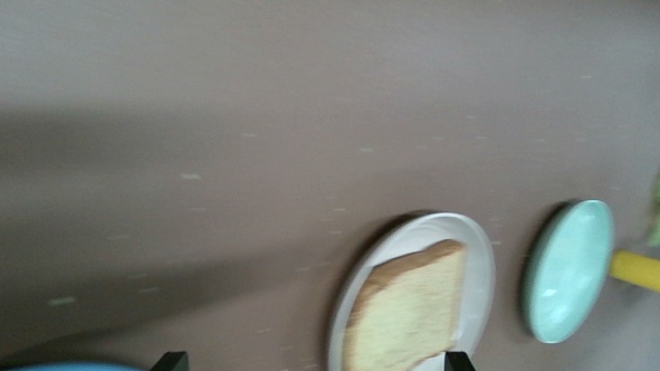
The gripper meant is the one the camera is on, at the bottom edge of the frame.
Query: How much further along its pointing direction must the tool tip go to reach the level of the toast at [408, 314]? Round it. Tell me briefly.
Result: 23 cm more.
Query: In image terms, is the toast at [408, 314] left of the end effector?
Result: No.
